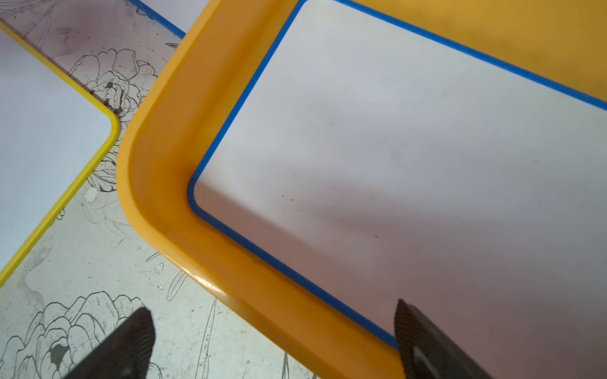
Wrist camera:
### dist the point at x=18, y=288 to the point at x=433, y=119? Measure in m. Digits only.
0.360

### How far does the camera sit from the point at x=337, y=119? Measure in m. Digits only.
0.226

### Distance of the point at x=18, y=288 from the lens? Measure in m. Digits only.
0.202

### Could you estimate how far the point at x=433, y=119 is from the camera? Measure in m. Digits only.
0.225

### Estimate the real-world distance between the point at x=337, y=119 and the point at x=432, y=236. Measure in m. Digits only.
0.108

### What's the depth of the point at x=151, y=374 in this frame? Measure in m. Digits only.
0.193

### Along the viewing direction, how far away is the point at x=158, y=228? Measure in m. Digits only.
0.145

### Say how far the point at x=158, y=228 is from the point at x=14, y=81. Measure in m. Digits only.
0.261

